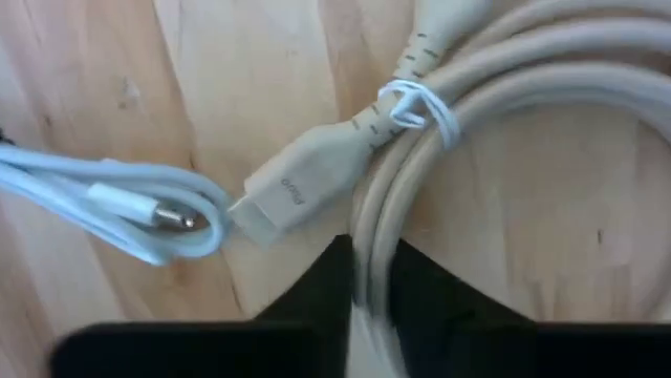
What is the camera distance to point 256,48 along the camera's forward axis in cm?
10.6

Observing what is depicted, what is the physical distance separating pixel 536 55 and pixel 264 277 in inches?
4.33

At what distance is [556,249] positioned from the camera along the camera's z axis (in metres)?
0.118

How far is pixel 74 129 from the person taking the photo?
0.363ft

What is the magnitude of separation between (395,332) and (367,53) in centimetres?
8.4

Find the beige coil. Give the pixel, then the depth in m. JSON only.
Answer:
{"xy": [369, 236], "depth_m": 0.096}

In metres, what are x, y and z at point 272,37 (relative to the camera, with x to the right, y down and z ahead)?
(-0.021, -0.048, 0.105)

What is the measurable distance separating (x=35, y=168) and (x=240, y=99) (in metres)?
0.062

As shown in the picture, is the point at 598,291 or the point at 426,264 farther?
the point at 598,291

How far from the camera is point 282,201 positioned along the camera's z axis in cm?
9.8

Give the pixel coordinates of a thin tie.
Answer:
(448, 125)

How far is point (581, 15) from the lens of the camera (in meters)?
0.090

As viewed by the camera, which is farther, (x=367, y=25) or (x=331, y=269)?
(x=367, y=25)

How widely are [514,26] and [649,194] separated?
0.077m

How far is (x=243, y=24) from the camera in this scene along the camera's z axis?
0.104m

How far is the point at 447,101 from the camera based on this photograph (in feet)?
0.295

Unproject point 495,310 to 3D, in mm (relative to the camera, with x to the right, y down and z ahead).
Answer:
(29, 22, 62)

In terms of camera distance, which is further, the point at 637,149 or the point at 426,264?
the point at 637,149

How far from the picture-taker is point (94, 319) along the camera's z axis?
0.129 m
